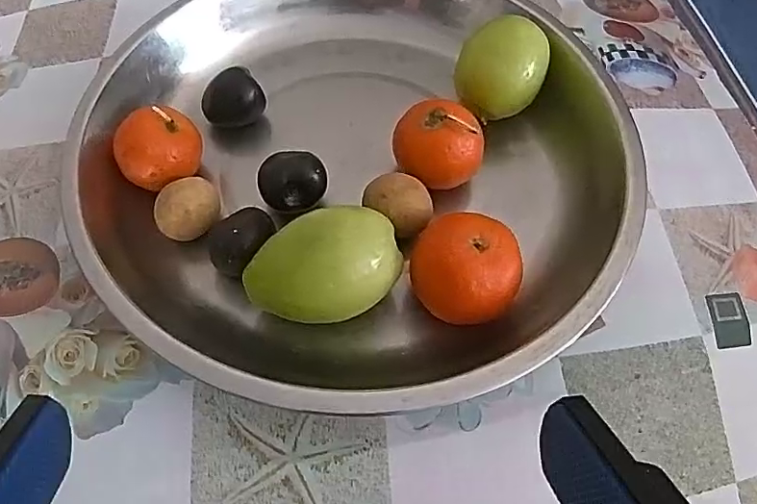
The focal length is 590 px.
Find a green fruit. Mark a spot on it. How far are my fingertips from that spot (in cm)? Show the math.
Where the fingertips would meet: pixel (306, 398), depth ≈ 12.9 cm
Green fruit: pixel (333, 263), depth ≈ 18.9 cm
Ahead = object depth − fingertip depth = 18.9 − 12.9 = 6.0 cm
Right of the fingertips ≈ 0.9 cm
Down from the fingertips ≈ -2.8 cm
Straight-line distance = √(ahead² + right² + down²) = √(6.0² + 0.9² + (-2.8)²) = 6.7 cm
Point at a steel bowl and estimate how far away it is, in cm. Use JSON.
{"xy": [343, 41], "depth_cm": 29.2}
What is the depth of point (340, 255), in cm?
19.0
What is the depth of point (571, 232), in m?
0.216
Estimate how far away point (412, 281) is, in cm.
20.2
